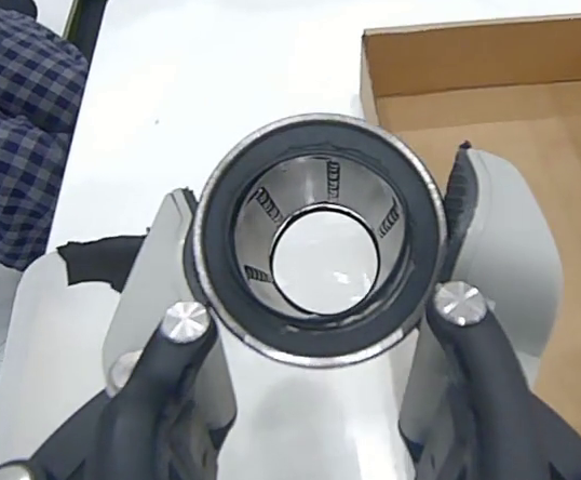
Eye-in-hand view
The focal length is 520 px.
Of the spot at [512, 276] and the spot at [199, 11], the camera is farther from the spot at [199, 11].
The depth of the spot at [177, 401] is 8 centimeters.
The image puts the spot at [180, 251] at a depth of 11 centimeters.
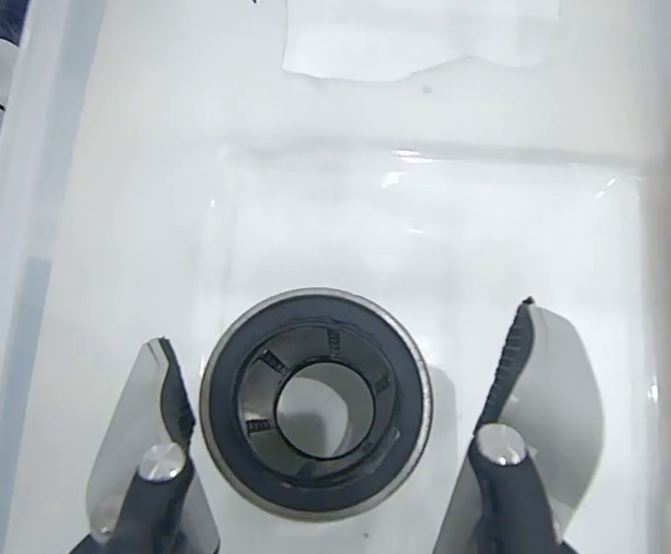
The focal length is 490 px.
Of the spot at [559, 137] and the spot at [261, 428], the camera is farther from the spot at [559, 137].
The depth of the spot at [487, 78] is 16 centimeters.
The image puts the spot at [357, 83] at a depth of 17 centimeters.
